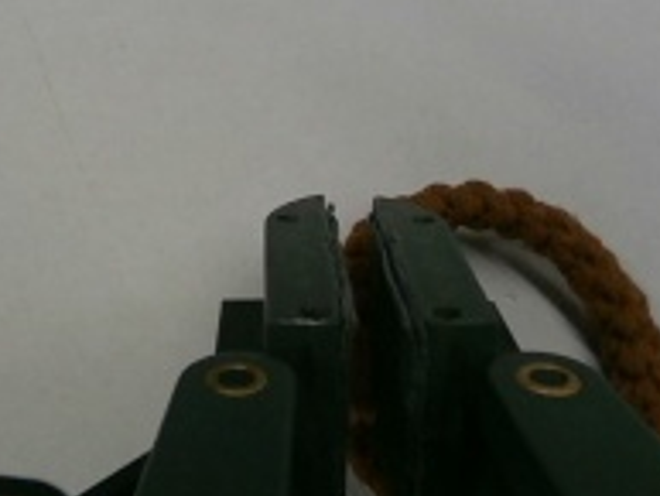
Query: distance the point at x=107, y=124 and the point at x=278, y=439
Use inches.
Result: I get 3.5 inches.
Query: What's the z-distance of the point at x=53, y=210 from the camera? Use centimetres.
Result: Around 12.5 centimetres.
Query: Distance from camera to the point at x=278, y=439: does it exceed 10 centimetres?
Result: nope
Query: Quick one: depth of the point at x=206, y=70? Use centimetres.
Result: The point at x=206, y=70 sits about 13.9 centimetres away.
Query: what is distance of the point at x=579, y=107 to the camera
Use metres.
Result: The camera is 0.136 metres from the point at x=579, y=107.
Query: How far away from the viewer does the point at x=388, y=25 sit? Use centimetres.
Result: Its depth is about 14.5 centimetres.
